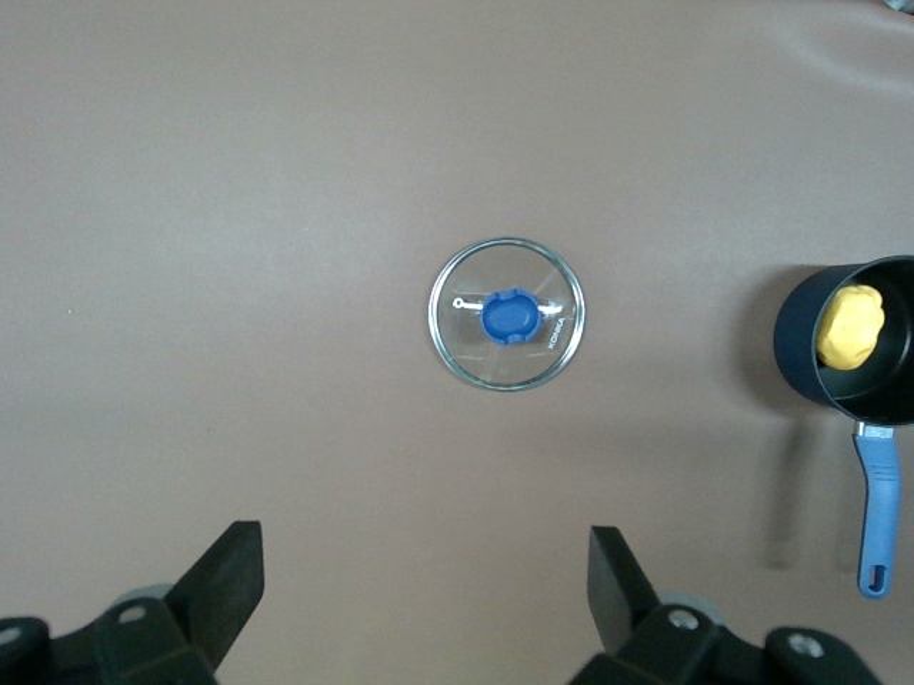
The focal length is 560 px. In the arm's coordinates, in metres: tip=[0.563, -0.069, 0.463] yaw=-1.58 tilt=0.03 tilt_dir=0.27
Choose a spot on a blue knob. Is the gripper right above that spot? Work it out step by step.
Blue knob: pixel (511, 317)
Where the gripper would land: (457, 380)
Gap right in the picture ≈ 0.057 m
Gap up in the picture ≈ 0.070 m
Picture right, in the arm's axes = (cos(yaw), sin(yaw)) = (cos(-1.58), sin(-1.58)) = (-0.009, -1.000)
Picture up, in the arm's axes = (-sin(yaw), cos(yaw)) = (1.000, -0.009)
Move = gap right · picture right + gap up · picture up = 0.057 · (-0.009, -1.000) + 0.070 · (1.000, -0.009) = (0.069, -0.058) m
New position = tip + move = (0.563, -0.069) + (0.069, -0.058) = (0.632, -0.127) m
Length of the move = √(0.069² + (-0.058)²) = 0.090 m
Lined up (within 0.02 m)? 0.090 ≥ 0.02, so no
